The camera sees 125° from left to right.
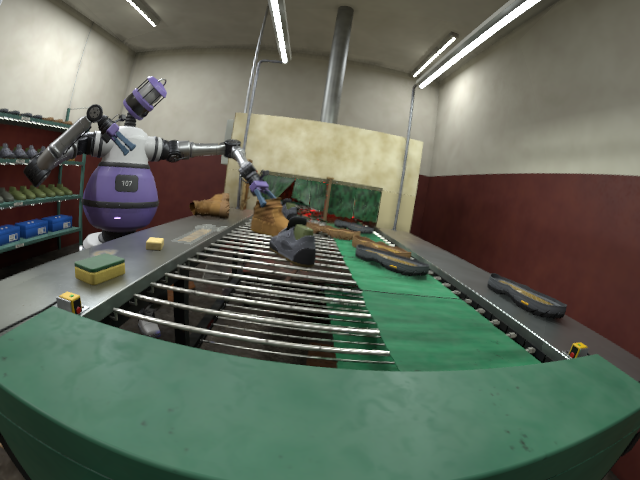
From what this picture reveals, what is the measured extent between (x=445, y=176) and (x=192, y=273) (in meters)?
2.926

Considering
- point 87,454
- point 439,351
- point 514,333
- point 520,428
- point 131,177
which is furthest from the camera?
point 131,177

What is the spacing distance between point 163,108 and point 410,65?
3253mm

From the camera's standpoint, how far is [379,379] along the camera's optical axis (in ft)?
0.866

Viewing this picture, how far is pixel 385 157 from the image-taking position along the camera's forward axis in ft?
6.463

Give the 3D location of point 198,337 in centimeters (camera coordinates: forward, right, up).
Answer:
(97.9, -44.6, -35.8)

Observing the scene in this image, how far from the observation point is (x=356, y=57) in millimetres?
3181

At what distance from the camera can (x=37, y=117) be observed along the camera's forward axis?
5.019ft

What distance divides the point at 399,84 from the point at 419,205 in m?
1.625

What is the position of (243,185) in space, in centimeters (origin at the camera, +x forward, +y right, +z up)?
(185.8, -50.0, 35.6)

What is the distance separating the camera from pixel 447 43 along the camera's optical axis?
2260mm

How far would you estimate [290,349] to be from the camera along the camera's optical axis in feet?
5.533

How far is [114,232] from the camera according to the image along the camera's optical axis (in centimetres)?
125.6

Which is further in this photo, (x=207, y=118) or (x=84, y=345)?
(x=207, y=118)

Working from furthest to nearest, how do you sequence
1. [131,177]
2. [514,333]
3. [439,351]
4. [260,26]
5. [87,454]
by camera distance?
[260,26] → [131,177] → [514,333] → [439,351] → [87,454]

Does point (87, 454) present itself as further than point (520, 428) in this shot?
No

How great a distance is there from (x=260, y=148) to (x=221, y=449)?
6.425 feet

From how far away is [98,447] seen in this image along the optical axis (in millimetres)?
121

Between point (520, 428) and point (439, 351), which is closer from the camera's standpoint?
point (520, 428)

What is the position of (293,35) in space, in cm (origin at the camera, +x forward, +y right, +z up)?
(278.2, -30.1, 232.5)

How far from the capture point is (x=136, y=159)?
3.835ft

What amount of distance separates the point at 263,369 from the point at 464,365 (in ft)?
1.073

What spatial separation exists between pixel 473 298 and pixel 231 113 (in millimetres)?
3511
